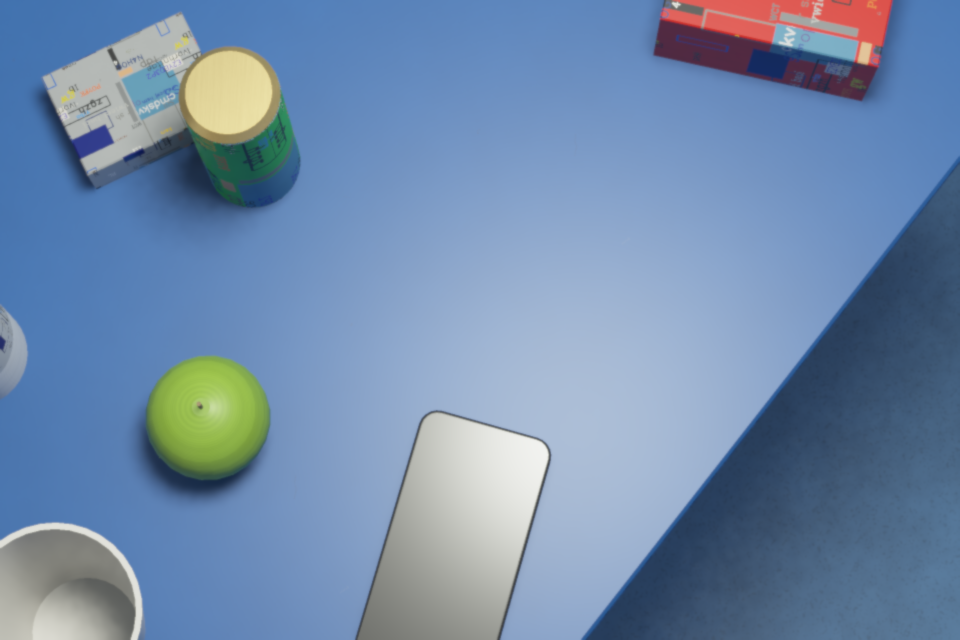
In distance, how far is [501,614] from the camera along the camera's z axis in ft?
4.252

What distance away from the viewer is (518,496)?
1.310m

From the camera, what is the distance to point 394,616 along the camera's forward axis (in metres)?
1.296

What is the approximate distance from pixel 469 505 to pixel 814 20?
32.8cm

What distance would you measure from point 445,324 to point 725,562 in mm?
772

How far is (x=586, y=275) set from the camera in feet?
4.414

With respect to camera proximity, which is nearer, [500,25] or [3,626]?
[3,626]

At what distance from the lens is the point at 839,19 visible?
1310 mm

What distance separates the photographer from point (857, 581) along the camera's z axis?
80.42 inches

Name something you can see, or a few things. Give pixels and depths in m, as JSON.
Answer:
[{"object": "box", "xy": [126, 100], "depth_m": 1.338}]

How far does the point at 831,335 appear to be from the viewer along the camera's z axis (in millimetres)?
2090

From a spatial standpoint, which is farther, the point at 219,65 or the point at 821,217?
the point at 821,217

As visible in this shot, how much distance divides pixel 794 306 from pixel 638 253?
0.305ft

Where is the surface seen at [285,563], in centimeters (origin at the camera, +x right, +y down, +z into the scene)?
(-10.7, 13.4, 131.2)

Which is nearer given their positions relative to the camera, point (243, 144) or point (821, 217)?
point (243, 144)

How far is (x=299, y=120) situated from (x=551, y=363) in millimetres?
203

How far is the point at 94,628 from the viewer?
130.1cm

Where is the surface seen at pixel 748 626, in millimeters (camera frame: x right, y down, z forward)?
(230, 262, 2035)
